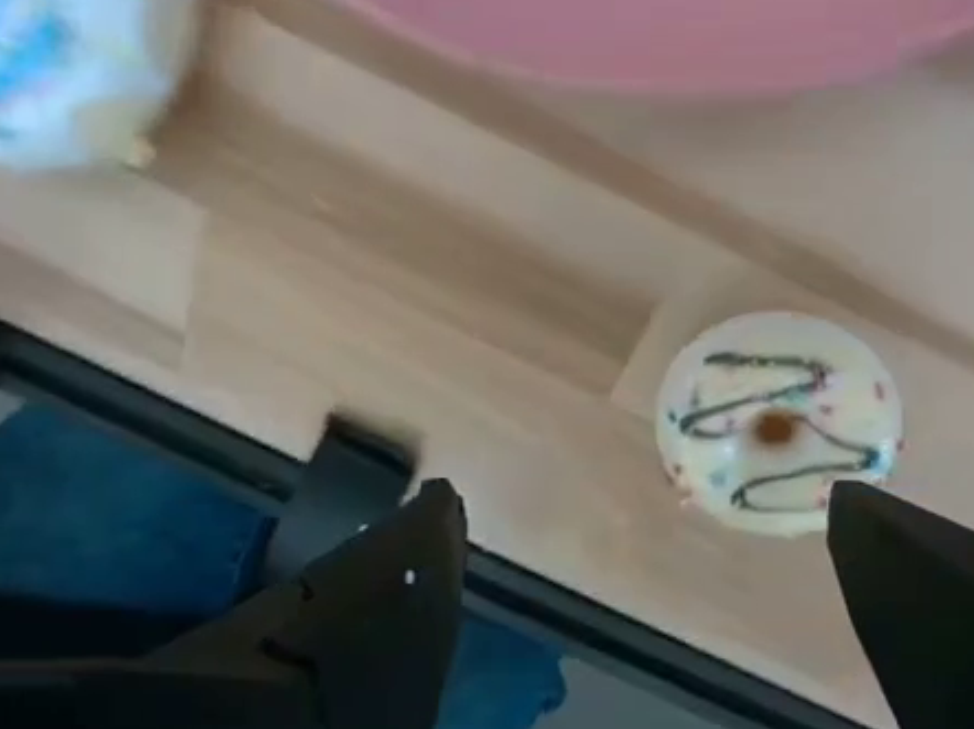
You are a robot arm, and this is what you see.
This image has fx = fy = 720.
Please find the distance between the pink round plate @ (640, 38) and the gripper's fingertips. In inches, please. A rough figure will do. Approx. 3 inches
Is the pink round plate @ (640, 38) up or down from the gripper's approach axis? Up
